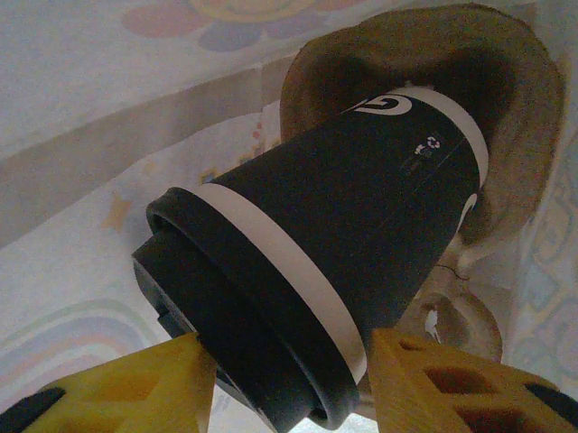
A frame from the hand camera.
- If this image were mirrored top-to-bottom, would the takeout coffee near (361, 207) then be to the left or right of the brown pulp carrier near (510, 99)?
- left
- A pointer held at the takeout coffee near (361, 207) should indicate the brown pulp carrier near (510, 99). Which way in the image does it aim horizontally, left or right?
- right
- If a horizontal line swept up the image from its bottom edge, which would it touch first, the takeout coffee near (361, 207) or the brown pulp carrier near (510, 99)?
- the takeout coffee
